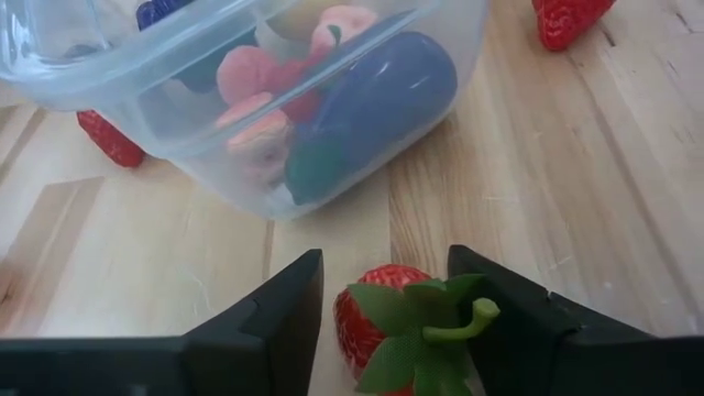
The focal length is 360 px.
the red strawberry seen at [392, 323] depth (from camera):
81 mm.
